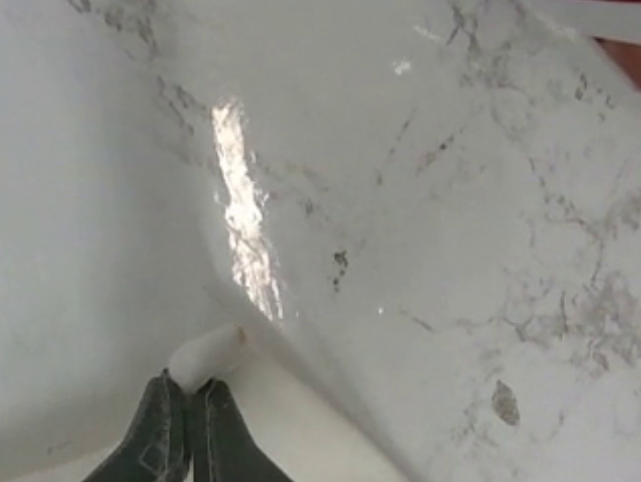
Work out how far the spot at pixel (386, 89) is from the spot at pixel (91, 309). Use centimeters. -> 7.2cm
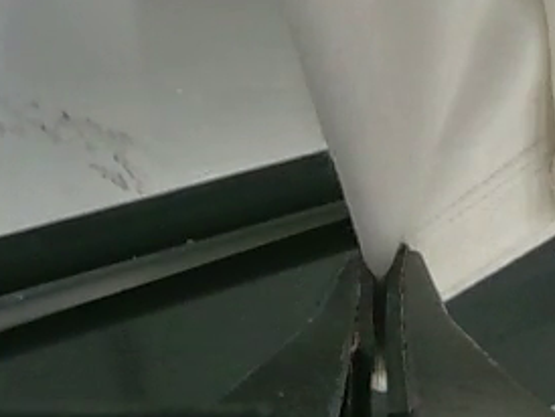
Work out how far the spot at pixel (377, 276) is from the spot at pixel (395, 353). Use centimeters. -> 3.4cm
